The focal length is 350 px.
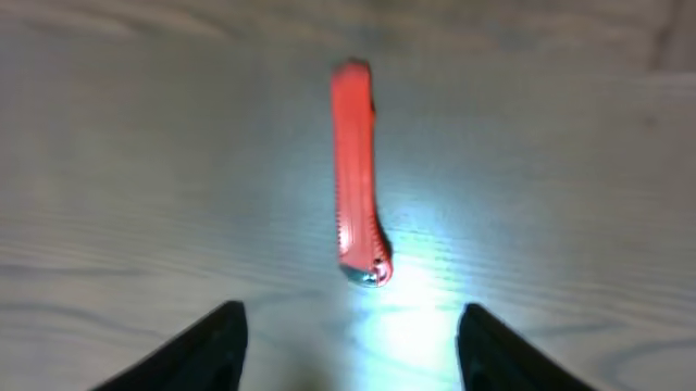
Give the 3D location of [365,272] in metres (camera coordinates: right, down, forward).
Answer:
(0.011, 0.053, 0.247)

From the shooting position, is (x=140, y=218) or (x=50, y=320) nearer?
(x=140, y=218)

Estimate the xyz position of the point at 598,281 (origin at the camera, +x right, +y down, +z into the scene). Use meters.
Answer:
(0.175, 0.060, 0.245)

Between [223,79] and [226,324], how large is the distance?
18.6 cm

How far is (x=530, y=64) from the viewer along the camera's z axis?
202 mm

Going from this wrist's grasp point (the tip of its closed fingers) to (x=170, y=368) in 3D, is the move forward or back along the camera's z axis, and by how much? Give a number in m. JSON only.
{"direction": "back", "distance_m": 0.035}

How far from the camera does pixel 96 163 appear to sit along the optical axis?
10.24 inches

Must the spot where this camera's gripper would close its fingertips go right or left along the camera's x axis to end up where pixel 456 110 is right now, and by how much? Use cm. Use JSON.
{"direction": "right", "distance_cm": 6.6}

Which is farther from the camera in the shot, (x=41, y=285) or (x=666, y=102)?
(x=41, y=285)

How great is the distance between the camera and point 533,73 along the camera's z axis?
0.204 m

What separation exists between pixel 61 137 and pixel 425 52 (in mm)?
264

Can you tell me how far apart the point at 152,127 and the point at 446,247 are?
0.729 feet

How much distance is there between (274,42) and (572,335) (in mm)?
296

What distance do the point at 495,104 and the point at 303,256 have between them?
6.62 inches

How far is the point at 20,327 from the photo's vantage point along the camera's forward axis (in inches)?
13.19

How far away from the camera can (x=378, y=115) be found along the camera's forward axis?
22.3 cm

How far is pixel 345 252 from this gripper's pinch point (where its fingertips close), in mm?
149

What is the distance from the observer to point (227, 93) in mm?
230

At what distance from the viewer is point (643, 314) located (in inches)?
9.85

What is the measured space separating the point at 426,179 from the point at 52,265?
32.3cm

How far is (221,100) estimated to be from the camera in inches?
9.13

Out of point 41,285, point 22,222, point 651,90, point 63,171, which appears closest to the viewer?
point 651,90

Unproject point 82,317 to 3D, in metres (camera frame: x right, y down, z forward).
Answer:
(-0.245, 0.112, 0.320)

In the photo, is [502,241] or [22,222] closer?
[502,241]

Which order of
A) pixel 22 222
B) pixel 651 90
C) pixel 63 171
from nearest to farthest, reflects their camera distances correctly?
pixel 651 90 → pixel 63 171 → pixel 22 222

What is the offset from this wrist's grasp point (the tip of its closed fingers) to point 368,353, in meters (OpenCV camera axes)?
(0.016, 0.098, 0.198)

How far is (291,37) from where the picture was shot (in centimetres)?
21.3
